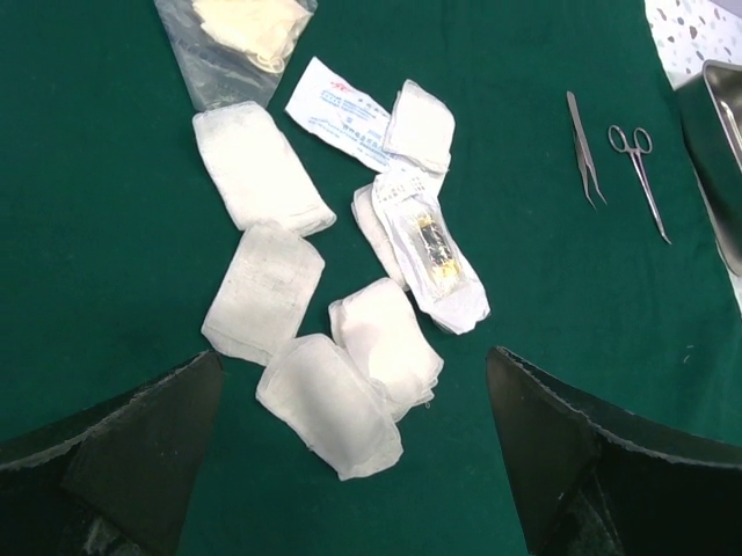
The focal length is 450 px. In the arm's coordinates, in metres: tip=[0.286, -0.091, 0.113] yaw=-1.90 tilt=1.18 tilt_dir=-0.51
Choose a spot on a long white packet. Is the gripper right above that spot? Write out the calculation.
Long white packet: pixel (449, 292)
Spot straight below the gripper: (282, 378)
Gap right in the picture: about 0.104 m
Gap up in the picture: about 0.059 m
Picture right, in the arm's axes = (cos(yaw), sin(yaw)) = (cos(-1.90), sin(-1.90)) = (-0.323, -0.946)
Picture up, in the arm's axes = (-sin(yaw), cos(yaw)) = (0.946, -0.323)
Move = gap right * picture right + gap up * picture up = 0.104 * (-0.323, -0.946) + 0.059 * (0.946, -0.323) = (0.022, -0.117) m
Target = tip + move = (0.286, -0.091) + (0.022, -0.117) = (0.308, -0.208) m
Length of the move = sqrt(0.022^2 + (-0.117)^2) = 0.119 m
Lined up (within 0.02 m)? 0.119 >= 0.02, so no
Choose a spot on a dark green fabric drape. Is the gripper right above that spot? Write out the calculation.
Dark green fabric drape: pixel (119, 236)
Spot straight below the gripper: (282, 378)
Gap right in the picture: about -0.084 m
Gap up in the picture: about 0.065 m
Picture right, in the arm's axes = (cos(yaw), sin(yaw)) = (cos(-1.90), sin(-1.90)) = (-0.323, -0.946)
Picture up, in the arm's axes = (-sin(yaw), cos(yaw)) = (0.946, -0.323)
Move = gap right * picture right + gap up * picture up = -0.084 * (-0.323, -0.946) + 0.065 * (0.946, -0.323) = (0.089, 0.058) m
Target = tip + move = (0.286, -0.091) + (0.089, 0.058) = (0.375, -0.033) m
Length of the move = sqrt(0.089^2 + 0.058^2) = 0.106 m
Lined up (within 0.02 m)? 0.106 >= 0.02, so no
